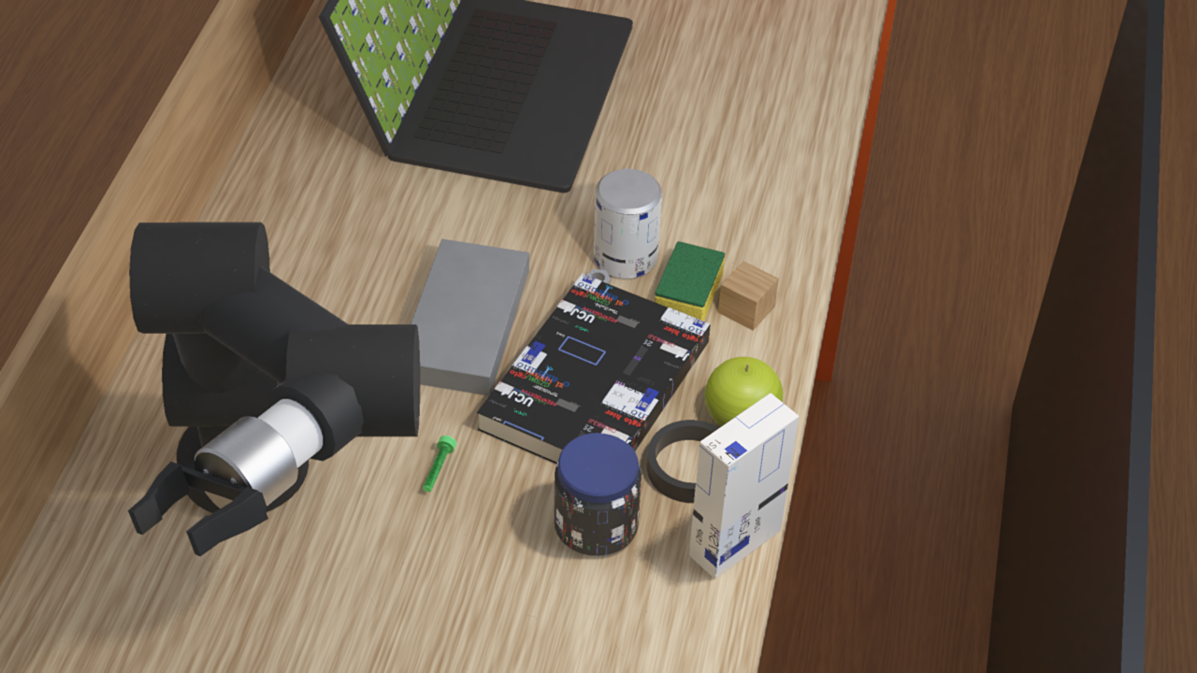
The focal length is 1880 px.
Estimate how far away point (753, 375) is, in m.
1.959
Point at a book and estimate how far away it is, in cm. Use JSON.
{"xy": [594, 371], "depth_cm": 202.1}
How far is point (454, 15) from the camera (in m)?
2.450
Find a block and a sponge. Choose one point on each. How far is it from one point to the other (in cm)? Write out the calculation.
Block: pixel (748, 295), depth ≈ 207.8 cm
Sponge: pixel (690, 279), depth ≈ 210.7 cm
Offset across the image ≈ 6.5 cm
Depth offset = 210.7 - 207.8 = 2.9 cm
Straight-line distance = sqrt(offset across the image^2 + depth offset^2) = sqrt(6.5^2 + 2.9^2) = 7.1 cm
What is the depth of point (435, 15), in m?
2.397
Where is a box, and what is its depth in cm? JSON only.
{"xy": [742, 484], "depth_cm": 178.7}
